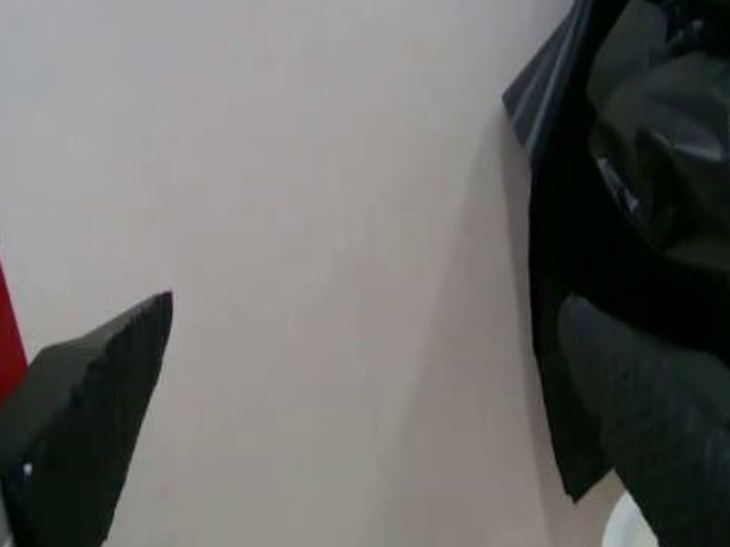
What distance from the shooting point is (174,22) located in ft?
1.43

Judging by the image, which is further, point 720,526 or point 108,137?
point 108,137

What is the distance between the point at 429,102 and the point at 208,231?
224mm

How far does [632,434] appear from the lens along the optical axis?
0.10m

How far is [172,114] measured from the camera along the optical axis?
44.7 centimetres

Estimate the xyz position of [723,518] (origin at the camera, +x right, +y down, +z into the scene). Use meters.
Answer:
(0.054, 0.028, 0.078)

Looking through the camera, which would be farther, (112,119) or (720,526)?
(112,119)

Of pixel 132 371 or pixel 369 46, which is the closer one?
pixel 132 371

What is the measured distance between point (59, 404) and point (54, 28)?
0.46 meters

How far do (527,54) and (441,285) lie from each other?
0.17 metres

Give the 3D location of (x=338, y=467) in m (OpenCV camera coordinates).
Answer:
(-0.027, 0.152, 0.507)

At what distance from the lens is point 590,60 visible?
40.6 cm

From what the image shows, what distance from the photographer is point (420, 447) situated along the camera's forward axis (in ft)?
1.67

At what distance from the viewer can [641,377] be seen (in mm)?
98

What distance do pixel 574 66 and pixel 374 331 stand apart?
239 mm

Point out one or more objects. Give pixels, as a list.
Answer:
- bag [695, 125]

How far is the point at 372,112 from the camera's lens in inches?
18.15

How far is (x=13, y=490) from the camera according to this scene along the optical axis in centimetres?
6.7
